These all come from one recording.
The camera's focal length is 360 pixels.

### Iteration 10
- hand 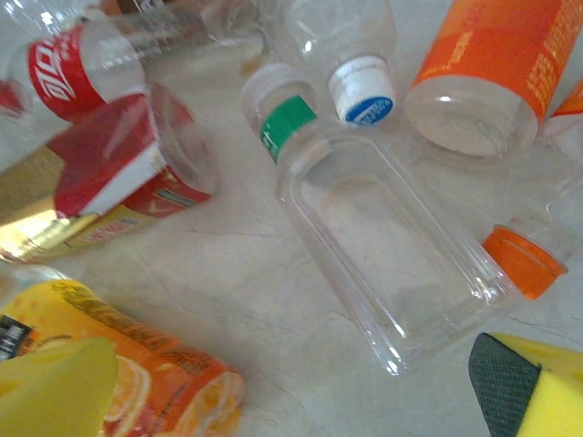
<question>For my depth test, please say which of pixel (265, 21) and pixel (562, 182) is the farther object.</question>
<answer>pixel (265, 21)</answer>
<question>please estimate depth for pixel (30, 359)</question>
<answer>7.7 centimeters</answer>
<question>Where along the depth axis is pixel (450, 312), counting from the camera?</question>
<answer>12.9 centimeters</answer>
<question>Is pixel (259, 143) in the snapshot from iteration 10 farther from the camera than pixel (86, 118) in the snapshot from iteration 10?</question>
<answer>yes</answer>

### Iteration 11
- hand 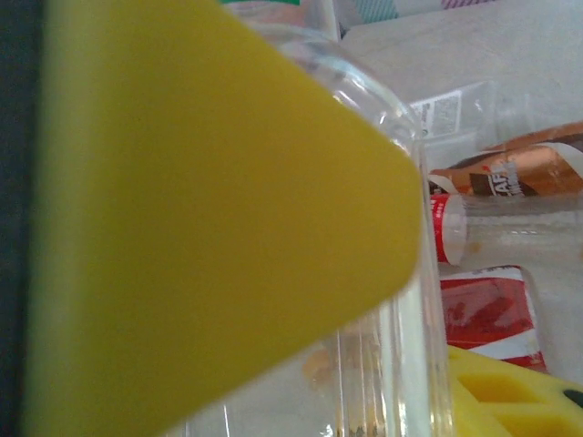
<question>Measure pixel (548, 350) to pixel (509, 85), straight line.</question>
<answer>29.3 centimeters</answer>
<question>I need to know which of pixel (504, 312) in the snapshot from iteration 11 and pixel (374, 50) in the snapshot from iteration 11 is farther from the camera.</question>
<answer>pixel (374, 50) in the snapshot from iteration 11</answer>
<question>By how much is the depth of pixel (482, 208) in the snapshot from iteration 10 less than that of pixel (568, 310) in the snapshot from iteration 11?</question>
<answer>7.3 centimeters</answer>
